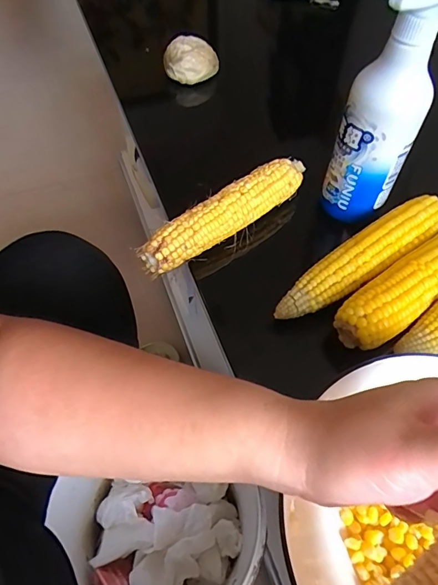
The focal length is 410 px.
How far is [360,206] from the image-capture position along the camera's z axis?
0.413 meters

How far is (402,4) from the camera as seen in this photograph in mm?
274

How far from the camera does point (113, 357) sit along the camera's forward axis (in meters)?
0.242

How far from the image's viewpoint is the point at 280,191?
0.422 m

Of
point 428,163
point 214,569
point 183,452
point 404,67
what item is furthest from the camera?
point 428,163

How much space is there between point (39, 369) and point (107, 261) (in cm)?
24.4

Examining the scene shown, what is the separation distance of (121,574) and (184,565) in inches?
3.39

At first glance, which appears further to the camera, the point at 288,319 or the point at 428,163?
the point at 428,163

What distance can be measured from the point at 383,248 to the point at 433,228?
6.3cm

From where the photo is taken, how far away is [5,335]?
25.6 centimetres

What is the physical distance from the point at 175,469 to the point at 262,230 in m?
0.288

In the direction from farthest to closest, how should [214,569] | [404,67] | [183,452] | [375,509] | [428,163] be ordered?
[428,163]
[214,569]
[404,67]
[375,509]
[183,452]

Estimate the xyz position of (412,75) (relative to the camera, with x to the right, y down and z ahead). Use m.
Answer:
(0.151, -0.170, 0.323)

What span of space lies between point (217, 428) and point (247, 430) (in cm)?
1.6

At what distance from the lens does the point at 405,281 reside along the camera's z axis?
33.9cm

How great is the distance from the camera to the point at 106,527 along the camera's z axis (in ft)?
1.991

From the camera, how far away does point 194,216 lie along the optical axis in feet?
1.268

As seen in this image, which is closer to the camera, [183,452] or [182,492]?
[183,452]

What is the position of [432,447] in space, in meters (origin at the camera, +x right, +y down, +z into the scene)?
(0.082, 0.059, 0.157)

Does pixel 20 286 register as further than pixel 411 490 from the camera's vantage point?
Yes

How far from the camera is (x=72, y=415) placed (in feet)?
0.747

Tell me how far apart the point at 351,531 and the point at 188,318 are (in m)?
0.552

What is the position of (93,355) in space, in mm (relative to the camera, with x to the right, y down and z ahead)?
(-74, 37, 243)
